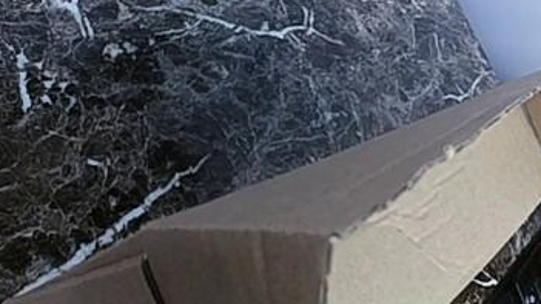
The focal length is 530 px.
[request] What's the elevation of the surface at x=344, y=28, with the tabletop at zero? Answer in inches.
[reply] About 0.0in
